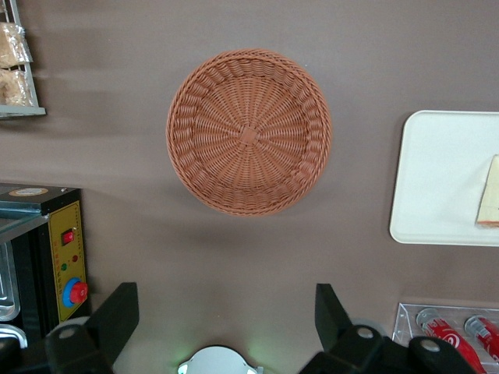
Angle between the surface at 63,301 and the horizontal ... 84°
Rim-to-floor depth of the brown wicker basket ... 2 in
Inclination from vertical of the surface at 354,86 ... 90°
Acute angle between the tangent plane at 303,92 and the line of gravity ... 30°
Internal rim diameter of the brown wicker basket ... 11 in
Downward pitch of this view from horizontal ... 77°
